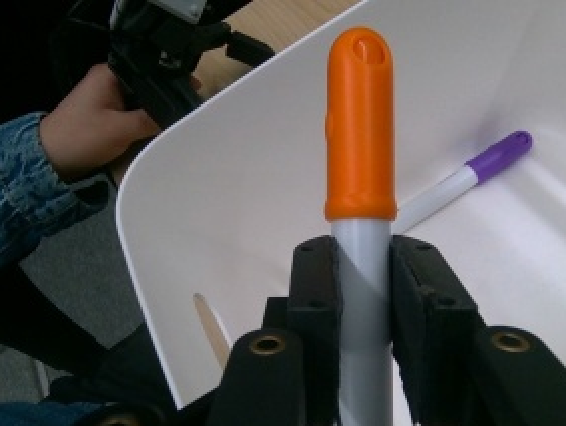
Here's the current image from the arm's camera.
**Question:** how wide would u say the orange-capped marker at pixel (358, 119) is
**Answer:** 14 mm

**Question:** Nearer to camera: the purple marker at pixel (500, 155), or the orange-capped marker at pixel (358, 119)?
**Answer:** the orange-capped marker

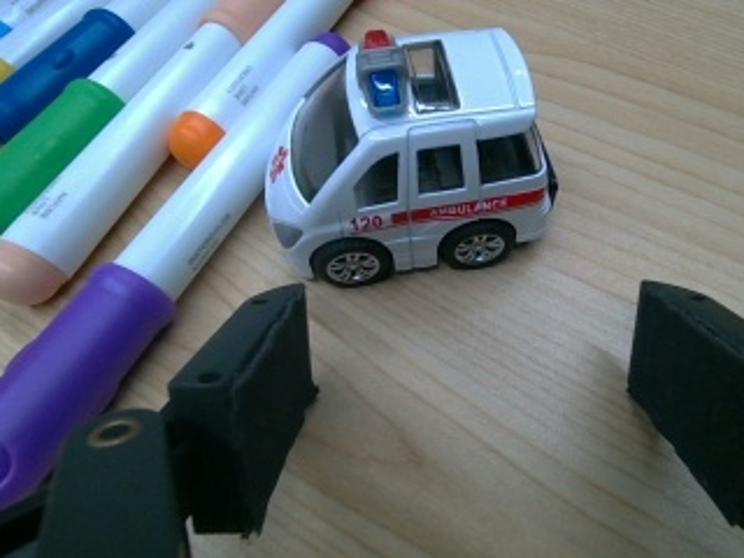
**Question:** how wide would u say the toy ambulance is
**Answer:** 55 mm

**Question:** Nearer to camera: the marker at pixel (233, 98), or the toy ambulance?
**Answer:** the toy ambulance

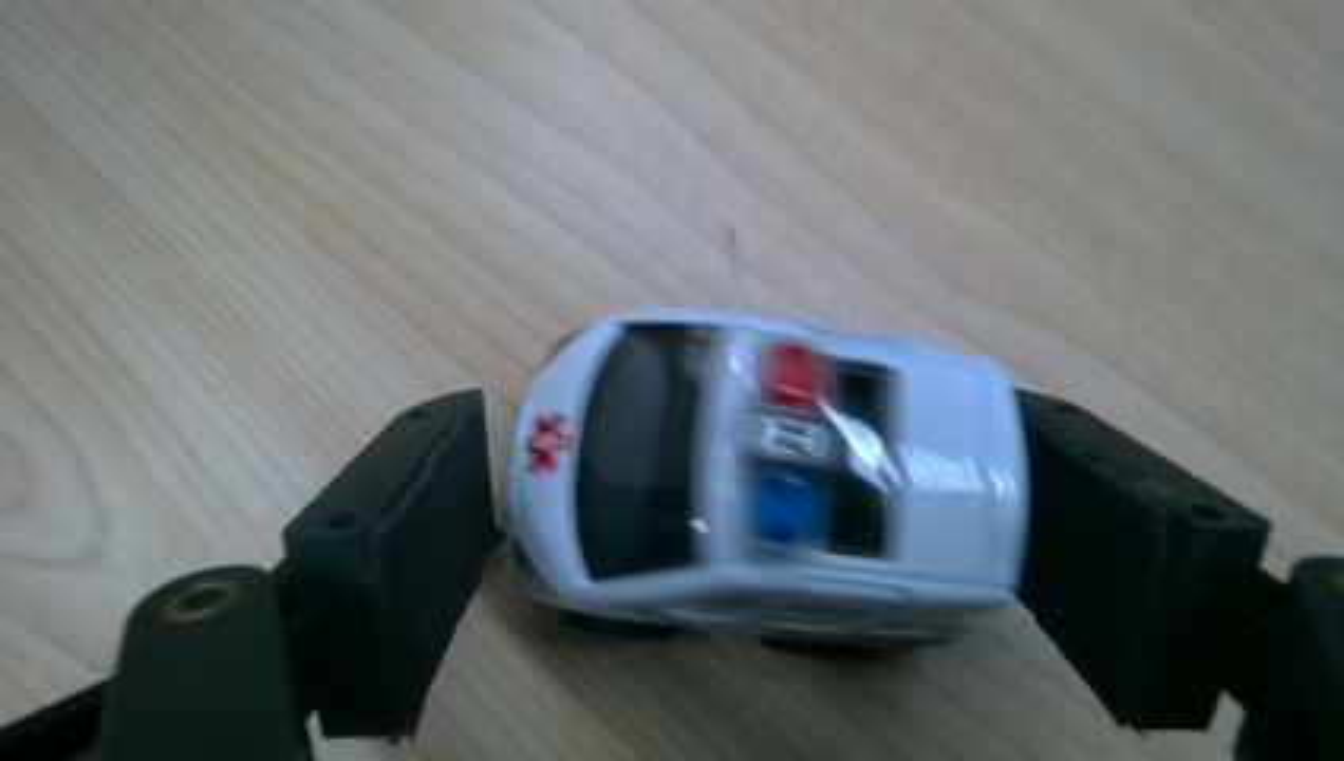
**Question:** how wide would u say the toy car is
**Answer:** 55 mm

